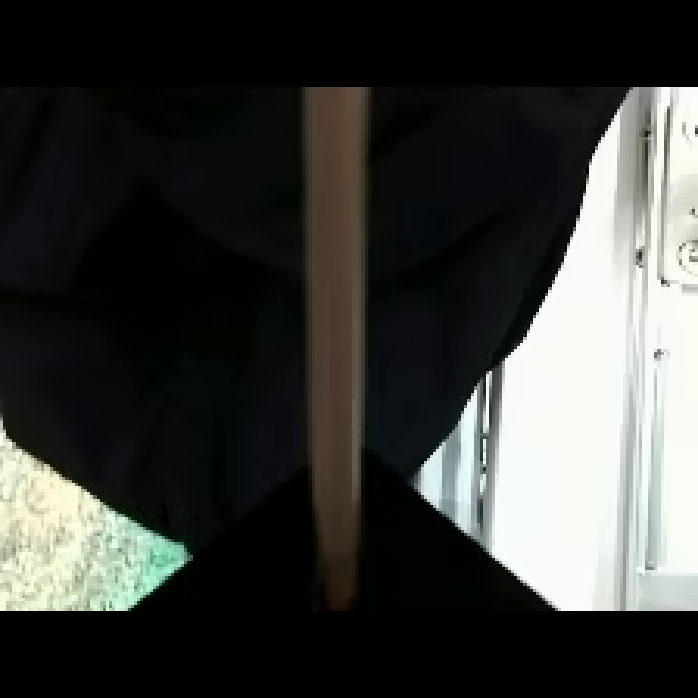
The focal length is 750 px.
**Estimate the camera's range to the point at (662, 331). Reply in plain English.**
The point at (662, 331) sits 40.8 cm from the camera.

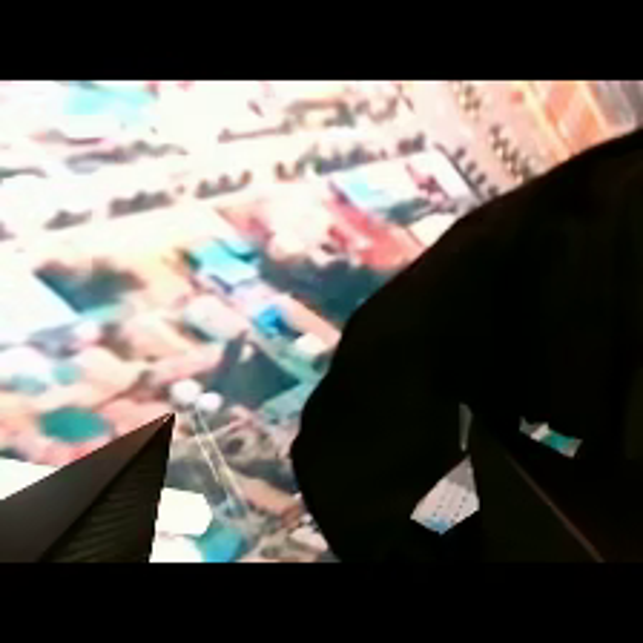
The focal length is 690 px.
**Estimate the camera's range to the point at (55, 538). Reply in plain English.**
The point at (55, 538) sits 7.6 cm from the camera.

